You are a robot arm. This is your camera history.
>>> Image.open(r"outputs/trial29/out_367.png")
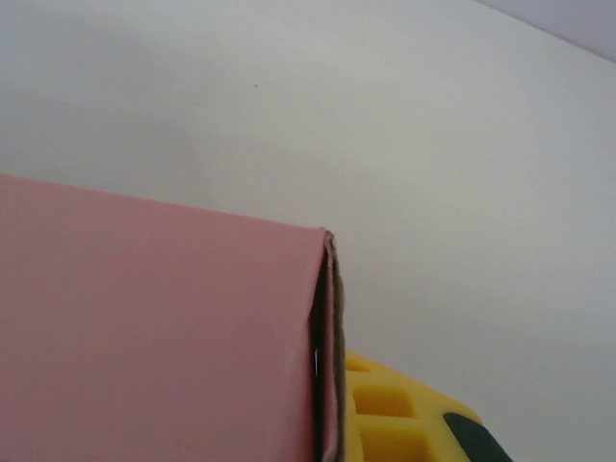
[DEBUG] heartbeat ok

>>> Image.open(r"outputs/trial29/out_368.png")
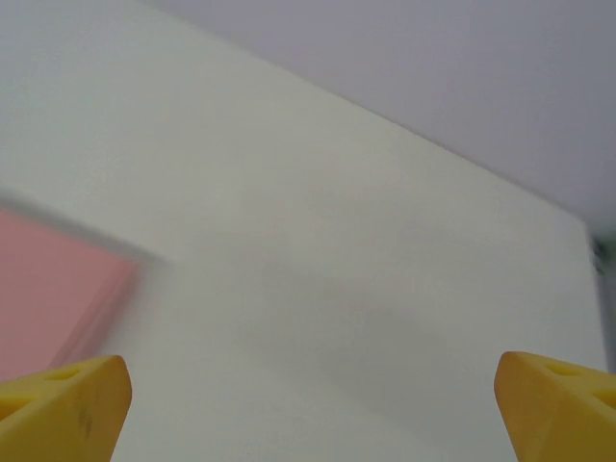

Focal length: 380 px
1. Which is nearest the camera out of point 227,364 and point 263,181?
Point 227,364
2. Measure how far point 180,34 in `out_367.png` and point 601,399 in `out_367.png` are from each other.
About 401 millimeters
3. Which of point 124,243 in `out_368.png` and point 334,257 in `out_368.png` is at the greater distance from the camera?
Point 334,257 in `out_368.png`
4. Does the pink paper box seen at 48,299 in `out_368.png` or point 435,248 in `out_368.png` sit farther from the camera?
Point 435,248 in `out_368.png`
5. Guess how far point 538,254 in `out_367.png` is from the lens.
About 292 millimeters
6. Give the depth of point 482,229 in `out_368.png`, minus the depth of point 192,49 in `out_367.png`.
167 millimeters
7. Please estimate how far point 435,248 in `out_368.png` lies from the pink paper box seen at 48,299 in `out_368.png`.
About 354 millimeters
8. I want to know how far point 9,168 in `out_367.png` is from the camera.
About 214 millimeters
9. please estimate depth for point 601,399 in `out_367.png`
About 258 millimeters
